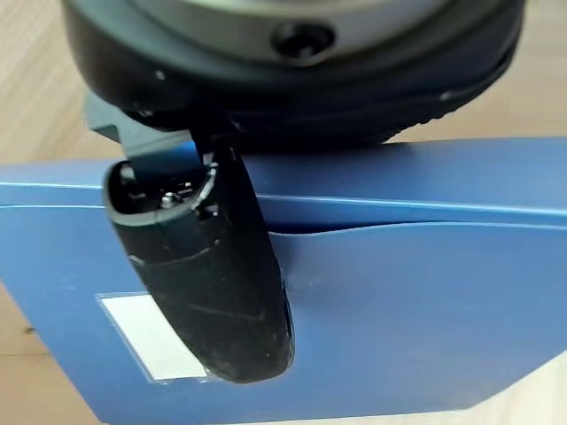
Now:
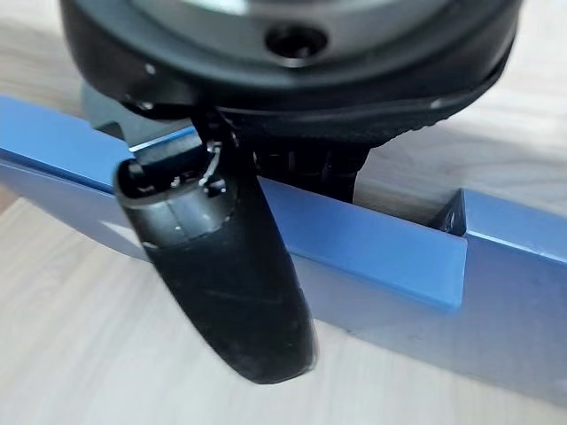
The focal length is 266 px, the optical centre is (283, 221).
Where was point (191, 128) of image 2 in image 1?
moved
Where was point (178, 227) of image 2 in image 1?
moved
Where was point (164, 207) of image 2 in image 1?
moved
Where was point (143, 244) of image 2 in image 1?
on the gripper
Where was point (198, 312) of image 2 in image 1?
on the gripper
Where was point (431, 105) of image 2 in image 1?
on the gripper
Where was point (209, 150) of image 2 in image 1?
moved
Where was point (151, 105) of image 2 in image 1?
on the gripper
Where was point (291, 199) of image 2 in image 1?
moved
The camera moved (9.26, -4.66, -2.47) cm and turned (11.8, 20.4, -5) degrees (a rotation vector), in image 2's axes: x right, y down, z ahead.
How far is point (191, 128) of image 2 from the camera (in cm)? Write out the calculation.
In image 1: it moved, so can't triangulate
Estimated depth ≈ 5.5 cm
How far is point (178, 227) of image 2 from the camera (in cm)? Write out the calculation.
In image 1: it moved, so can't triangulate
Estimated depth ≈ 5.2 cm
